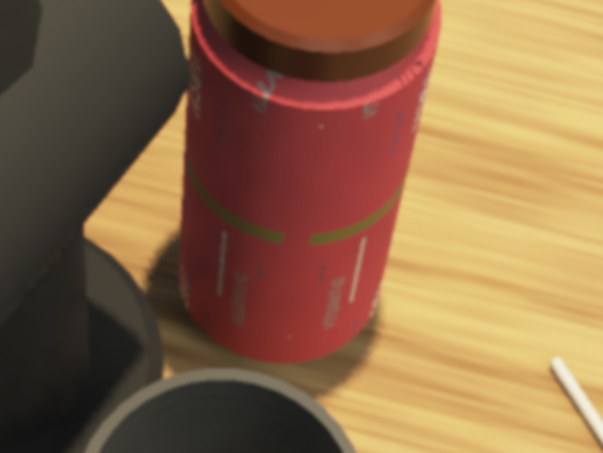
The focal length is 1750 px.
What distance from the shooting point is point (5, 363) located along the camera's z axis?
0.41 metres

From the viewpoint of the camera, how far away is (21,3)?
340mm

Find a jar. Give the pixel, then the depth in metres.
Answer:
[303, 108], 0.397 metres

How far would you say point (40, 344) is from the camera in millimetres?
415

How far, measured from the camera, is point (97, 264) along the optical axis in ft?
1.58

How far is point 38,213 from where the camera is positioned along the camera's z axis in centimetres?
34.9

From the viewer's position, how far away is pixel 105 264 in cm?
48.1

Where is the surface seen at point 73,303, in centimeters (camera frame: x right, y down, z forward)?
(-5.4, 1.8, 41.8)

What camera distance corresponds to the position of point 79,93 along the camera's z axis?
35.3cm

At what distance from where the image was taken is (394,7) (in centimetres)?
38.8
